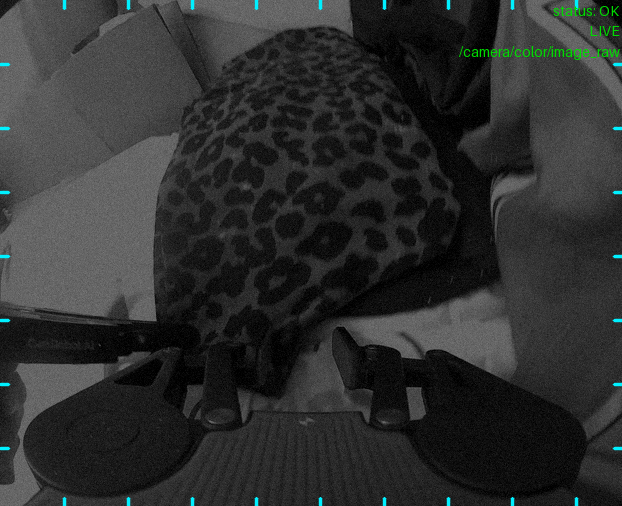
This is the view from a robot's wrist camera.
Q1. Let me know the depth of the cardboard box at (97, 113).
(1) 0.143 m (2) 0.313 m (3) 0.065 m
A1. (2)

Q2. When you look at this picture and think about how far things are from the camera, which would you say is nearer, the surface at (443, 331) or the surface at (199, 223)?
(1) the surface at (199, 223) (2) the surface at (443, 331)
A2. (2)

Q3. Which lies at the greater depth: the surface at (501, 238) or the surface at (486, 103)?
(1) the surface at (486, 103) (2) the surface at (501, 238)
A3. (1)

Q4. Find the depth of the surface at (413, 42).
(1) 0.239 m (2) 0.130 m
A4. (1)

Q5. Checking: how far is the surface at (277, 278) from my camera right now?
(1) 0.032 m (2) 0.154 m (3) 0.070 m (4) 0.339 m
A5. (2)

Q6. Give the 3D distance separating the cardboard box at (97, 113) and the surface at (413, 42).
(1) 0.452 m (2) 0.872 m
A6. (1)

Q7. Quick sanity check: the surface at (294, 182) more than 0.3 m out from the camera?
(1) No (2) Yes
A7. (1)

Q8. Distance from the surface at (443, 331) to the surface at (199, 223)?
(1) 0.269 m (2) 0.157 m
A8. (2)

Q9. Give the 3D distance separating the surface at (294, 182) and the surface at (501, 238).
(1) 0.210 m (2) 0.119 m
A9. (2)

